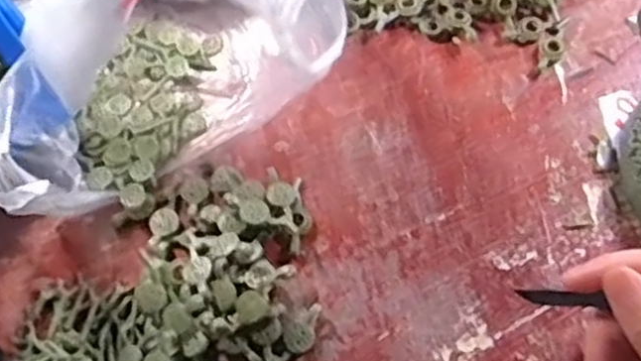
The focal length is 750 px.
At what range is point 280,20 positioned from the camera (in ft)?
0.992

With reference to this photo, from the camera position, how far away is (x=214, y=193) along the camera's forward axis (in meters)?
0.389

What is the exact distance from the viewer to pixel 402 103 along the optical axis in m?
0.395

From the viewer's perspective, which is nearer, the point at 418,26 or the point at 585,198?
the point at 585,198

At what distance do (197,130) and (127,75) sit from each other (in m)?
0.051

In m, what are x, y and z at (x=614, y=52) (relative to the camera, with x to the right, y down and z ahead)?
(0.160, -0.070, 0.390)

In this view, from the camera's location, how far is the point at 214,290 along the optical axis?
1.160 ft

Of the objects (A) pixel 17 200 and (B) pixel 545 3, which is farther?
(B) pixel 545 3

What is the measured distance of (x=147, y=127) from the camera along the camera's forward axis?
1.293 ft

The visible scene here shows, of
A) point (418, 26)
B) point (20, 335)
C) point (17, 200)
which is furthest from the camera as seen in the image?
point (418, 26)

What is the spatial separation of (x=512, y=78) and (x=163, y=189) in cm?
19.2

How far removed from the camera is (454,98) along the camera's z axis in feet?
1.290

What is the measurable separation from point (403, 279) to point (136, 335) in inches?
4.97

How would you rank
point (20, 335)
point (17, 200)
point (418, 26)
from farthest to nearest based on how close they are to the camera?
point (418, 26)
point (20, 335)
point (17, 200)

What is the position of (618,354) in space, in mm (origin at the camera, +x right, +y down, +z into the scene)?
(122, 71, 298)

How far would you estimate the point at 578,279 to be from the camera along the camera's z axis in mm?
297

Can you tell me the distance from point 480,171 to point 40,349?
226 millimetres

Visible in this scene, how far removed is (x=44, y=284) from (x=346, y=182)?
0.154 metres

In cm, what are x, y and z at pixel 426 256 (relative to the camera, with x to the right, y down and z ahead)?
(5.2, 3.7, 36.4)

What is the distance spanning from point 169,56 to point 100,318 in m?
0.141

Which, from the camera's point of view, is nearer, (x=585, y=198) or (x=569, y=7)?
(x=585, y=198)

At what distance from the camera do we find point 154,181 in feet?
1.280

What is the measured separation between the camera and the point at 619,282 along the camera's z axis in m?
0.279
